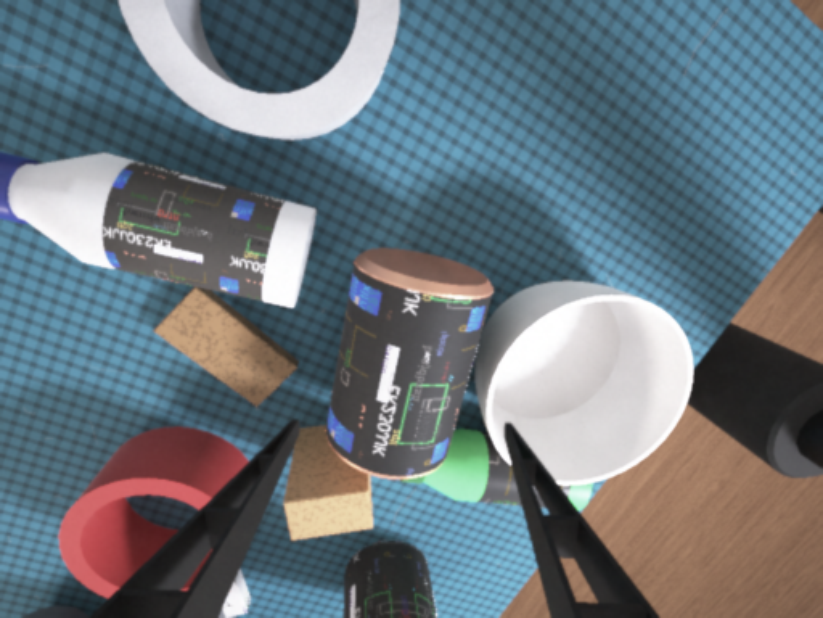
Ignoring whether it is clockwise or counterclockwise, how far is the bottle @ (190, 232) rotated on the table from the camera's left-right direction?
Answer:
16 deg
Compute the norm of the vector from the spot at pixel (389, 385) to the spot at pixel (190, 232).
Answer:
114 millimetres
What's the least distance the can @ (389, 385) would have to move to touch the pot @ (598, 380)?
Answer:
7 millimetres
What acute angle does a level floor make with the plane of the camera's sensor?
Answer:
21 deg
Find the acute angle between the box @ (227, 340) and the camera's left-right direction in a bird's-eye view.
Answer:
47 deg
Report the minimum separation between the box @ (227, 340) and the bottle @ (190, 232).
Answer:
12 millimetres
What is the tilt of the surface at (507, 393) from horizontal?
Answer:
0 deg
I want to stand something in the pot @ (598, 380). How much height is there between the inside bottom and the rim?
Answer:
54 millimetres
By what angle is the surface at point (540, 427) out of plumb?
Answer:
17 deg
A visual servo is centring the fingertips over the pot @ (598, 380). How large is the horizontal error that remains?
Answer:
113 millimetres
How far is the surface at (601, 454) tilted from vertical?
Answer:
3 deg
